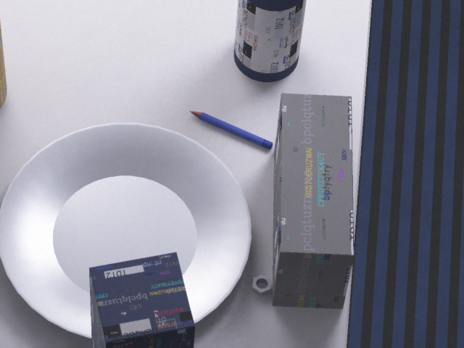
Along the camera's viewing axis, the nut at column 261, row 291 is 1.6 meters out.
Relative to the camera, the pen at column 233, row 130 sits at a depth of 1.7 meters.
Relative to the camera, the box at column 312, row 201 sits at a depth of 1.6 meters.
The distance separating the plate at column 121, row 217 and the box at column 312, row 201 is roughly 0.2 meters.
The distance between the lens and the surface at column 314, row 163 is 1.6 meters.
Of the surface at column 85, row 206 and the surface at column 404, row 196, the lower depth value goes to the surface at column 85, row 206.
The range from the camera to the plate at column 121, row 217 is 1.7 meters.
